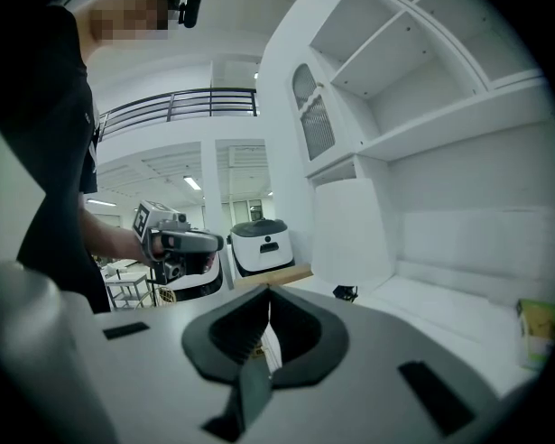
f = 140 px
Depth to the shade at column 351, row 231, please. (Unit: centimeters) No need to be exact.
approximately 20 centimeters
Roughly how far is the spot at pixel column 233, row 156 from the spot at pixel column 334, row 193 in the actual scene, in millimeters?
approximately 2871 millimeters
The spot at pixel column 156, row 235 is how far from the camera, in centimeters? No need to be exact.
approximately 20 centimeters
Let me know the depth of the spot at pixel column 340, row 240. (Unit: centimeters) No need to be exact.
approximately 22 centimeters
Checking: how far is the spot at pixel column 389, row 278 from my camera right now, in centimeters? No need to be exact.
approximately 48 centimeters
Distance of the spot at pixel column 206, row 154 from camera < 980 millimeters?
nope
